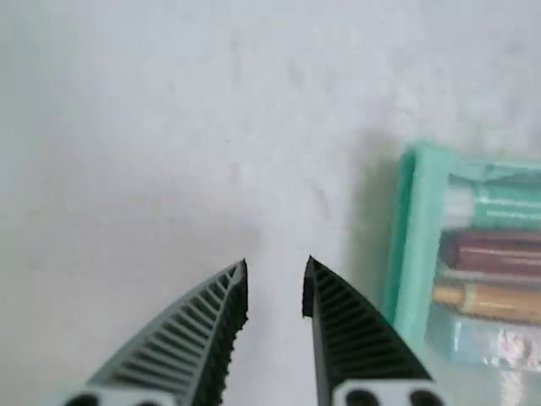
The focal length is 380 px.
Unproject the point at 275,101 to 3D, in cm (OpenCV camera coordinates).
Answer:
(0.1, -4.3, 15.7)

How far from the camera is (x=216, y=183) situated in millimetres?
159

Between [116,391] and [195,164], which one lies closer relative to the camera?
[116,391]

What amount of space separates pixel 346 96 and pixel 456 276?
0.275 feet

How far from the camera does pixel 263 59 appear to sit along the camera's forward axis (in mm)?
154

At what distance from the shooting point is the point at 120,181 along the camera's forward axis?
16.0cm

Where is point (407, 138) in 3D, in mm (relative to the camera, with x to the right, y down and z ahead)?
(54, -27, 152)

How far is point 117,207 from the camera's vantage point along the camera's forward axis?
0.161 metres

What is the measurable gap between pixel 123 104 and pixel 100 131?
0.60 inches

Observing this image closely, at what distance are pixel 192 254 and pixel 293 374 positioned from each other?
2.60 inches

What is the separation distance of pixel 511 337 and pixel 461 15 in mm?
126

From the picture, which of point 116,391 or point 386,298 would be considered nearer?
point 116,391

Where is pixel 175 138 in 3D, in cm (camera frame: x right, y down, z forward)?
(-4.0, -2.8, 15.7)

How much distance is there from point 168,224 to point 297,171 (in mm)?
58

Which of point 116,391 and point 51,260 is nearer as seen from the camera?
point 116,391

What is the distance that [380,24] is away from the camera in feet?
0.487

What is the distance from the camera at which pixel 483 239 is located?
149 mm

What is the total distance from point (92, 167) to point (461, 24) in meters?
0.157

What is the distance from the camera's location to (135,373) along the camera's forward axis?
0.086 m

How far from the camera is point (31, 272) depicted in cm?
16.7

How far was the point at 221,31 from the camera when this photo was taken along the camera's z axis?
6.03 inches
